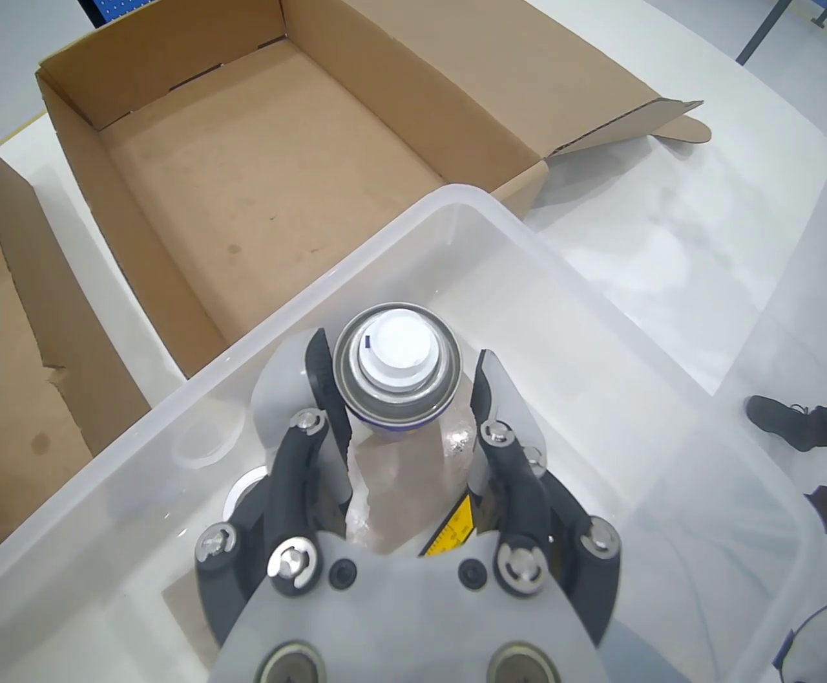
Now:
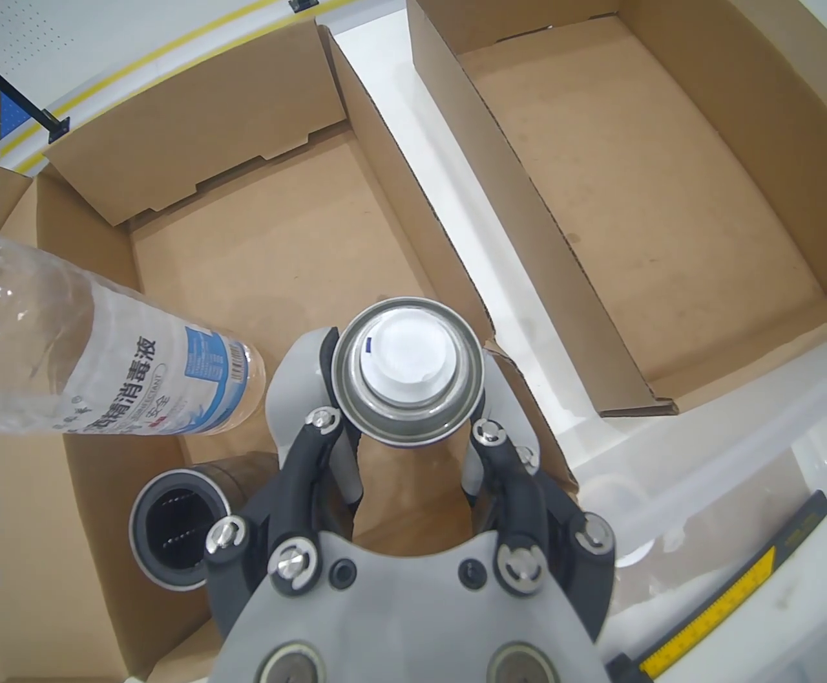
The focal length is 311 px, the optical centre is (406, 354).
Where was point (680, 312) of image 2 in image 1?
hidden
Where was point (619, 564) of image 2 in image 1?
hidden
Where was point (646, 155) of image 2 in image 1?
[305, 157]
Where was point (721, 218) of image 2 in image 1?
[379, 194]
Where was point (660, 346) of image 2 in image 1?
hidden
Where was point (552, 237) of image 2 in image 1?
[120, 258]
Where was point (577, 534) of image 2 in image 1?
on the gripper
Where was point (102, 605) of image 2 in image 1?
out of view
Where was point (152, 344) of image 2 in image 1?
out of view
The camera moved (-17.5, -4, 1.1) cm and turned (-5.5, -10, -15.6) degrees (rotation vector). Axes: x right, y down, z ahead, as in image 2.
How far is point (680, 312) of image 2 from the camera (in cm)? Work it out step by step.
Same point in image 1: hidden, so can't triangulate
Estimated depth ~ 19.8 cm
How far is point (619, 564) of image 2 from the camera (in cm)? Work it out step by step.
Same point in image 1: hidden, so can't triangulate
Estimated depth ~ 17.1 cm
